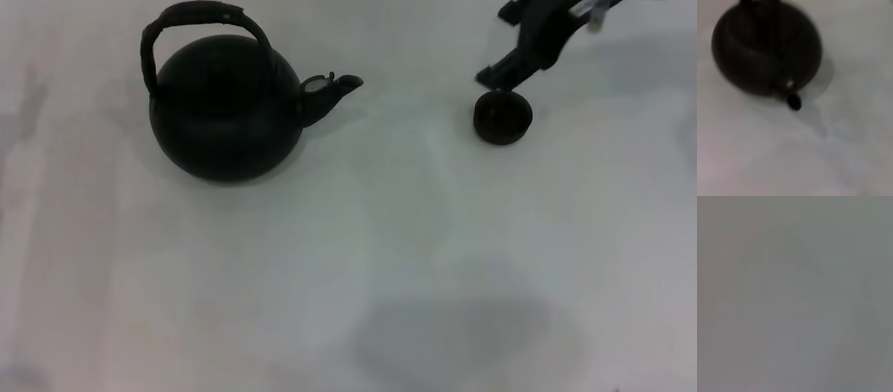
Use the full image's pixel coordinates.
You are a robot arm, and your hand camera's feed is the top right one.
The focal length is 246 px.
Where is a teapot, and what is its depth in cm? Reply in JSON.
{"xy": [767, 45], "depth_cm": 24.3}
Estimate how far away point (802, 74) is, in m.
0.259
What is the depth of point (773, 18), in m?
0.234
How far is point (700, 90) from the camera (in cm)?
29.8
